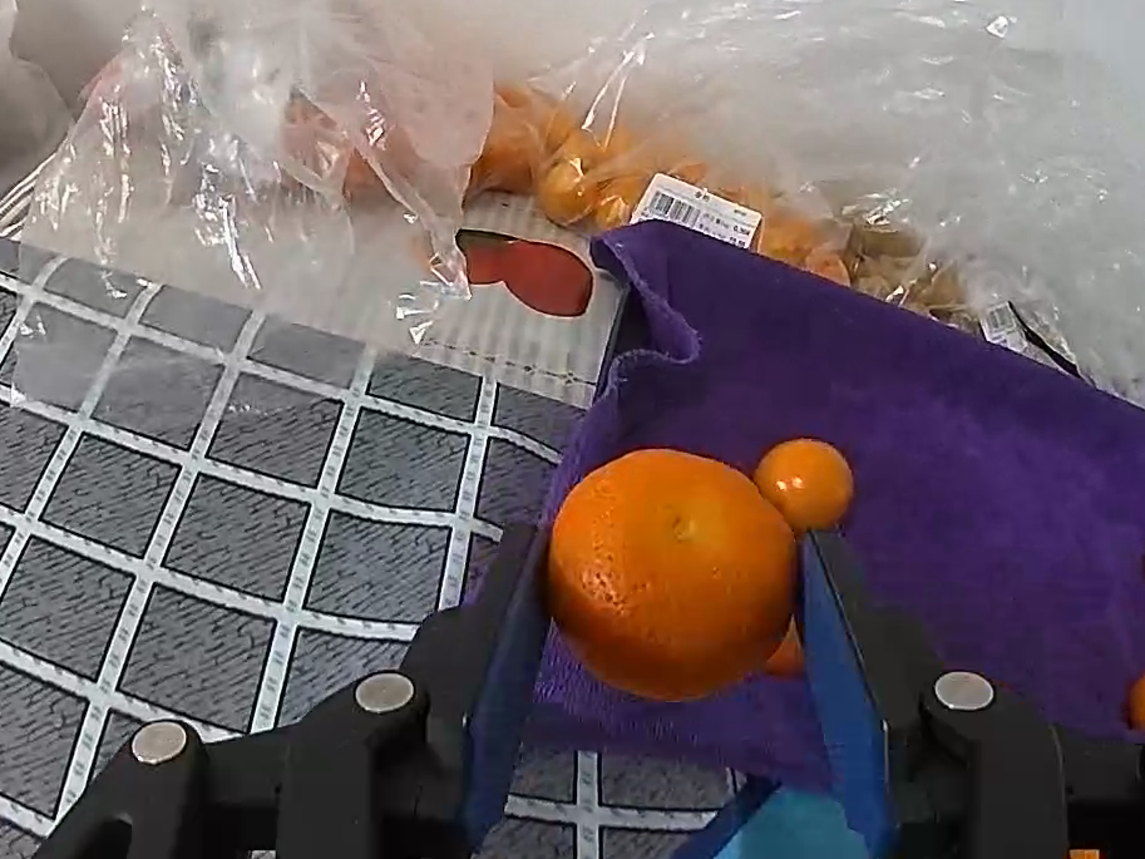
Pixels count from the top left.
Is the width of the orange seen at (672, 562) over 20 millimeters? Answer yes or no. yes
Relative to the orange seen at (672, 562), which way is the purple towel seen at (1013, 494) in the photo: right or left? right
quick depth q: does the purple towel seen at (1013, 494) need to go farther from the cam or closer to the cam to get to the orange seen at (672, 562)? closer
